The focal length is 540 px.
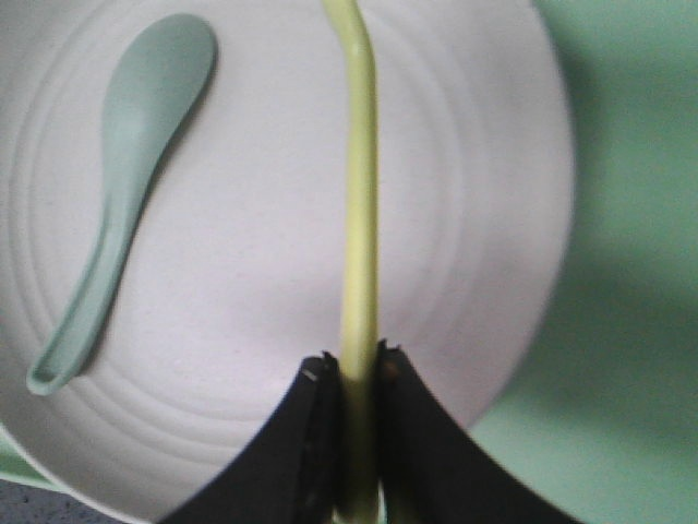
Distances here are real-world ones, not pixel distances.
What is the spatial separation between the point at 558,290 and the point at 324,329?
84 millimetres

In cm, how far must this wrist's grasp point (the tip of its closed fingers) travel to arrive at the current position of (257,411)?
9.8

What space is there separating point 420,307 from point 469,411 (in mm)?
41

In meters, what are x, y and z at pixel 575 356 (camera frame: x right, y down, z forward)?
(0.079, 0.037, 0.187)

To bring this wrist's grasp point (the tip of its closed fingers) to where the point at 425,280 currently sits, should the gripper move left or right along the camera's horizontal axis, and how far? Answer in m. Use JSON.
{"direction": "right", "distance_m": 0.026}

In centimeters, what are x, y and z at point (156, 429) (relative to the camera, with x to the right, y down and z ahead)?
(-7.3, 6.9, 20.8)

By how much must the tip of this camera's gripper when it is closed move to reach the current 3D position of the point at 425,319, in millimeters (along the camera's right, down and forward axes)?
(26, -7, 74)

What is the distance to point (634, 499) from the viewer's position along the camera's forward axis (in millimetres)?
183

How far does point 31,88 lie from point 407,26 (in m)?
0.145

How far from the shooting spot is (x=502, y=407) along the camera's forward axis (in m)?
0.192

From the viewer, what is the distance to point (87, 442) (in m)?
0.199

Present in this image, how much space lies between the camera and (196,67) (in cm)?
19.8

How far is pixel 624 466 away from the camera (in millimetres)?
184

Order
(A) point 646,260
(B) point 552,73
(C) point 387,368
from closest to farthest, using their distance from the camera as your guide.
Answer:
(C) point 387,368 < (B) point 552,73 < (A) point 646,260

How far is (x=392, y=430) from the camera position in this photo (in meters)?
0.090

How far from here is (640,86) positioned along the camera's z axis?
184 millimetres

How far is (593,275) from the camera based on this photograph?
0.186 metres

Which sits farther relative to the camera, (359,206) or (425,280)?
(425,280)

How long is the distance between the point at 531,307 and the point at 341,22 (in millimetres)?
98

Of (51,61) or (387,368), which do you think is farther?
(51,61)

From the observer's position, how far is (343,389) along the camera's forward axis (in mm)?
107

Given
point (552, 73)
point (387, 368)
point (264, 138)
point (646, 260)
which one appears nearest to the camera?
point (387, 368)

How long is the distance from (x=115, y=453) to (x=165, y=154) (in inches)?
4.44

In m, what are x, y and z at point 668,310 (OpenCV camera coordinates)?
(0.108, 0.020, 0.182)

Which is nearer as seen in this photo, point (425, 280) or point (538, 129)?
point (538, 129)

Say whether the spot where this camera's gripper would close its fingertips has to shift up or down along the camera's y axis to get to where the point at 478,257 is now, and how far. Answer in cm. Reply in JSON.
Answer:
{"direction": "up", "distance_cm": 2.9}

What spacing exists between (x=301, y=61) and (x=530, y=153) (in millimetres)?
90
